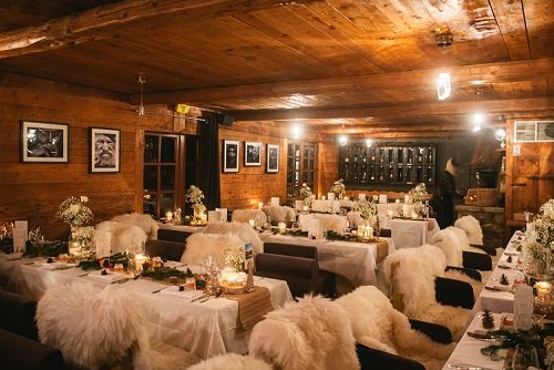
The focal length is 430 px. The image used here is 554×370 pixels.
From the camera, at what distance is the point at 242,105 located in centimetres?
858

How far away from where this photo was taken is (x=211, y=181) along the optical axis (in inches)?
343

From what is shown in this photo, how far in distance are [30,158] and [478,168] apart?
11.3 m

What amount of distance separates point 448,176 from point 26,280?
8.21 meters

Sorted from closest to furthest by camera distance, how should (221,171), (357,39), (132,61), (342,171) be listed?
(357,39) < (132,61) < (221,171) < (342,171)

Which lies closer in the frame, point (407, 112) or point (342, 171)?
point (407, 112)

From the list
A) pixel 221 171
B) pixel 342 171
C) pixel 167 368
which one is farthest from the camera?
pixel 342 171

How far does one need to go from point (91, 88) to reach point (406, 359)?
245 inches

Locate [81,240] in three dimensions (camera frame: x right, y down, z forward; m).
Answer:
(-2.08, 0.59, 4.73)

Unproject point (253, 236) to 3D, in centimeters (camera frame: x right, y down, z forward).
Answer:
(-31, 68, 581)

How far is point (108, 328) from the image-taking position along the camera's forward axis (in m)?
2.54

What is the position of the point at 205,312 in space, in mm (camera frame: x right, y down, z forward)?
(-497, 892, 3072)

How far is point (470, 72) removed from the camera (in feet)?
15.5

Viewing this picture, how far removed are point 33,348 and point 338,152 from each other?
13.3 metres

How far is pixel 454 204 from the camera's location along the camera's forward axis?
13.5 metres

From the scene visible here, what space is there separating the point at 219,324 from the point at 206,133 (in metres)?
6.17

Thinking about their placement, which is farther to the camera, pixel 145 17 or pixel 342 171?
pixel 342 171

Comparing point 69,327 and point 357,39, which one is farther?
point 357,39

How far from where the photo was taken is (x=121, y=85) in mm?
6726

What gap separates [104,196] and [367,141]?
9.53 metres

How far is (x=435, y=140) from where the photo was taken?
13919 mm

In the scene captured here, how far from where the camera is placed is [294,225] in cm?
746

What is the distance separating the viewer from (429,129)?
1151 centimetres
